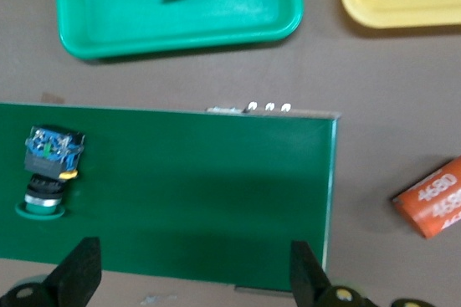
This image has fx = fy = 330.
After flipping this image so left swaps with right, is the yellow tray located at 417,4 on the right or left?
left

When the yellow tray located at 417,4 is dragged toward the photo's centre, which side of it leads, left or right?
left

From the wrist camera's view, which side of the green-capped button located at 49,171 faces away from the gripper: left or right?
left

